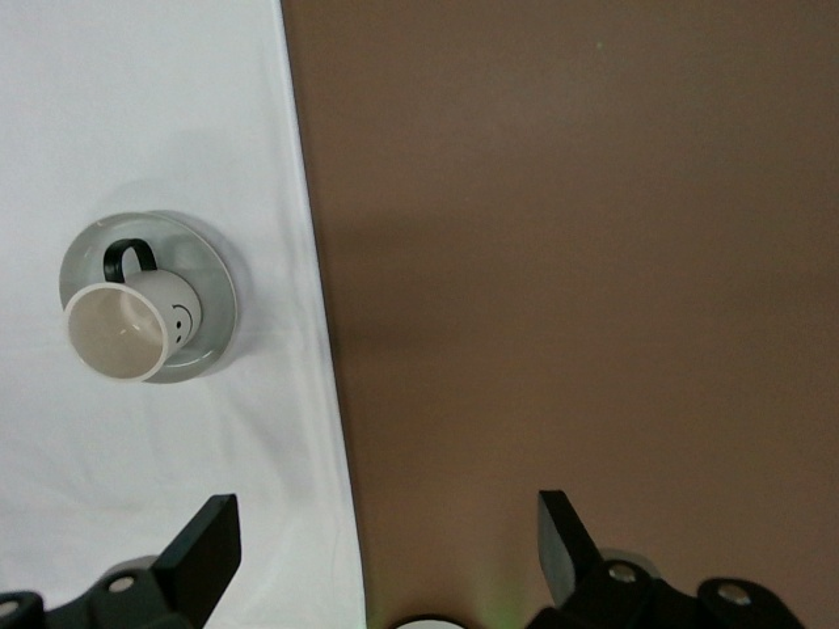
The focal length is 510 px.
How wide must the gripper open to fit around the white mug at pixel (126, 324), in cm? 11.1
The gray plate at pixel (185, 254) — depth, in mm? 514
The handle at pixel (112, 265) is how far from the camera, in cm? 44.4
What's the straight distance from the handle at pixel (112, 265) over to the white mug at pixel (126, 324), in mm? 110
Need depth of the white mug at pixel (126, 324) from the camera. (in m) 0.533
